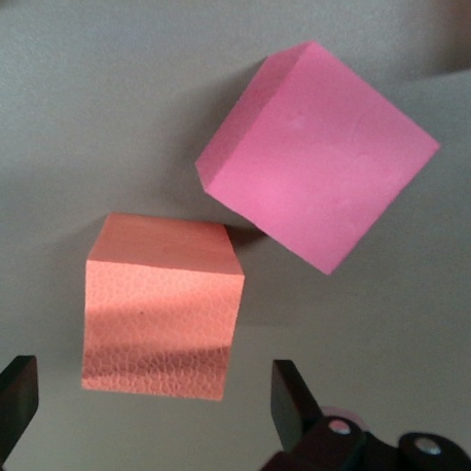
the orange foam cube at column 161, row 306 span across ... 58 millimetres
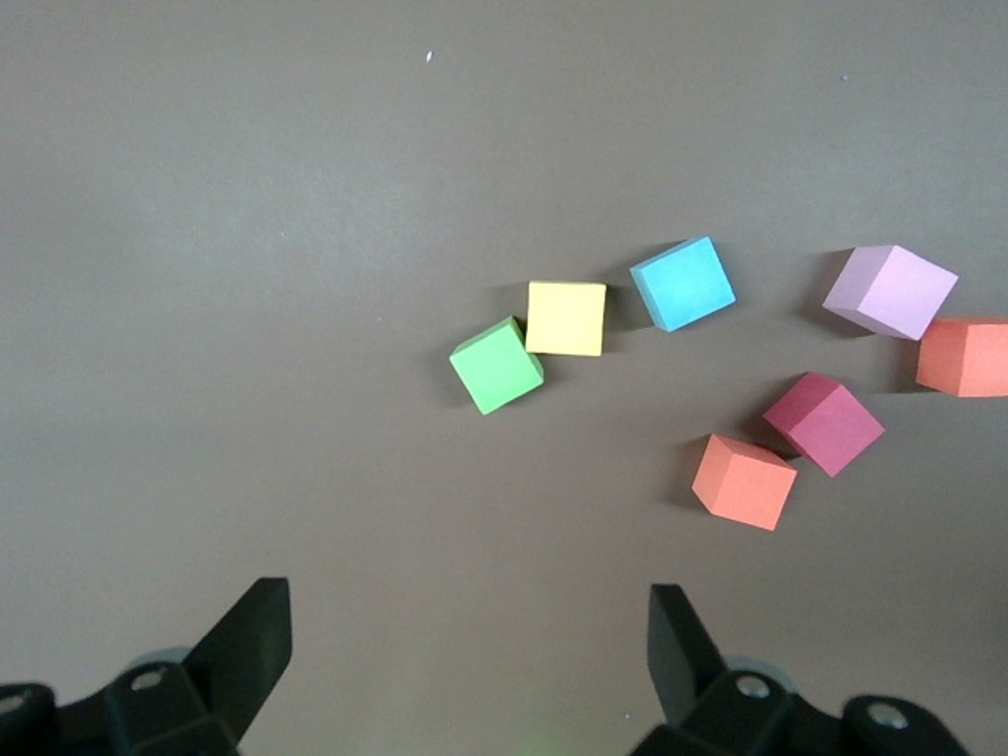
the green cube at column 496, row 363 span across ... 60 millimetres
